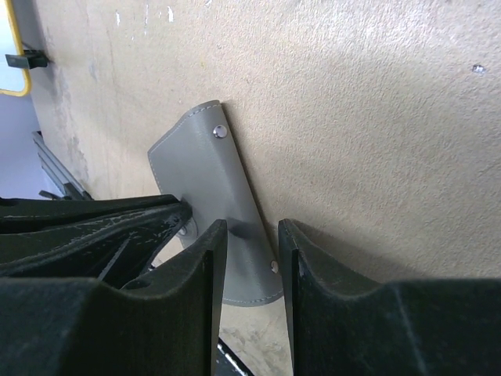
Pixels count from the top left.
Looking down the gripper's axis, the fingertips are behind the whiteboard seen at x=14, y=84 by 25.7 centimetres.
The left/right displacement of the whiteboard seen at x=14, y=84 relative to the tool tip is 29.6 centimetres to the left.
